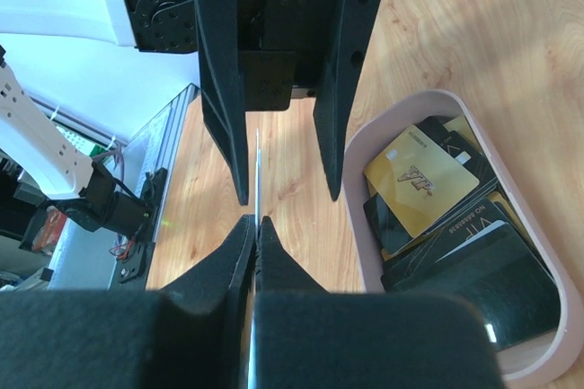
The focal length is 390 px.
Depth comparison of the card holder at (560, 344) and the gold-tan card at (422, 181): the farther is the gold-tan card.
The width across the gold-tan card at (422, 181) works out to 5.4 centimetres.
